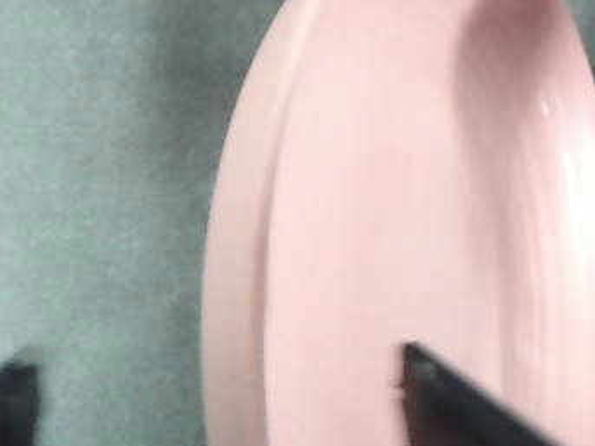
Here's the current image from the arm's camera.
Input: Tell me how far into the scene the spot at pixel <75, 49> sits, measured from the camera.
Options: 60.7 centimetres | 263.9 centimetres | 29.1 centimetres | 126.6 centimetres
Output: 29.1 centimetres
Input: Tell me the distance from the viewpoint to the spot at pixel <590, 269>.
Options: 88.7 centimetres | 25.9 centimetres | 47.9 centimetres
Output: 25.9 centimetres
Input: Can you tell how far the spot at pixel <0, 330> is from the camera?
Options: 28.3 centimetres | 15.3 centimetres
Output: 28.3 centimetres
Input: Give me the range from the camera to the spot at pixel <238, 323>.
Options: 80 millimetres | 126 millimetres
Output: 126 millimetres
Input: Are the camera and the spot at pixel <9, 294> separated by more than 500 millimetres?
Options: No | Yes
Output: No
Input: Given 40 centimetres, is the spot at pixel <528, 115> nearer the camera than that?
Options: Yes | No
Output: Yes
